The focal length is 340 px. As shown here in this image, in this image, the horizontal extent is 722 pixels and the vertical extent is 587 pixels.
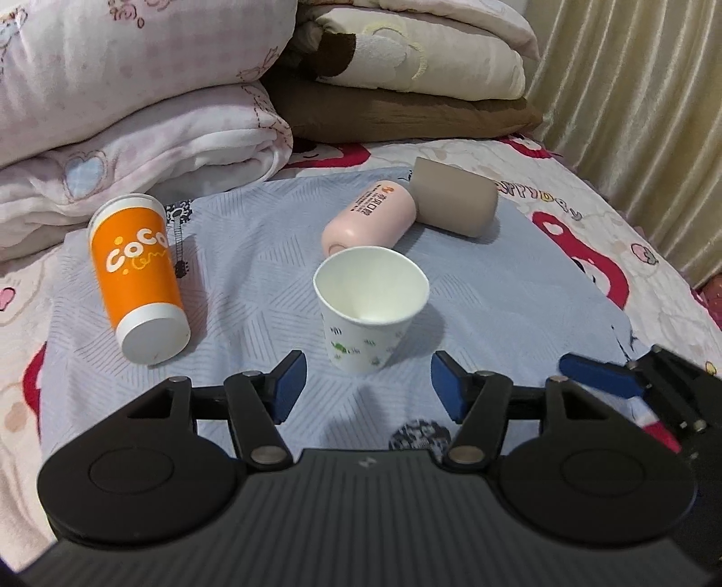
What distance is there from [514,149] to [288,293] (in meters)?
0.664

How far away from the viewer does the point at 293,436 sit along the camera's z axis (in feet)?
0.695

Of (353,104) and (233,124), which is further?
(353,104)

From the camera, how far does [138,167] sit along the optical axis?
306 mm

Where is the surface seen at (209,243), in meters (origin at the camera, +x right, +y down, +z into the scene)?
(-0.163, -0.039, 0.324)

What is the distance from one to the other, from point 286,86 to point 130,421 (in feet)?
1.876

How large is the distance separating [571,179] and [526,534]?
0.839 m

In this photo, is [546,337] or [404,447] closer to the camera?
[404,447]

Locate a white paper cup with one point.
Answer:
(371, 312)

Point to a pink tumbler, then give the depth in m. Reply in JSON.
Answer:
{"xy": [368, 219], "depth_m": 0.299}

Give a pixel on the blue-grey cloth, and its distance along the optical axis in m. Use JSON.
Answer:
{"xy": [253, 289], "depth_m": 0.295}

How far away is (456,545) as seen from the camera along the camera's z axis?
0.038m

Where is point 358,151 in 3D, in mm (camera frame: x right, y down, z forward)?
(-13, -228, 564)

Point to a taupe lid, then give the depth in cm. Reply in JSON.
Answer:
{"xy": [454, 199], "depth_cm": 35.5}

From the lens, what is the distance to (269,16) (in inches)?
11.15

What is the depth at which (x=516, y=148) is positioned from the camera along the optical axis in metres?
0.705

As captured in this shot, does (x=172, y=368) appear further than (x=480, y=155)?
No

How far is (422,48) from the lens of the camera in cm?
47.4

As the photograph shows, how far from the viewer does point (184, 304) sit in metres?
0.270

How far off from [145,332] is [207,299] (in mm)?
81

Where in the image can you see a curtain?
(641, 113)

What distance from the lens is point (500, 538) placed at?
0.038m
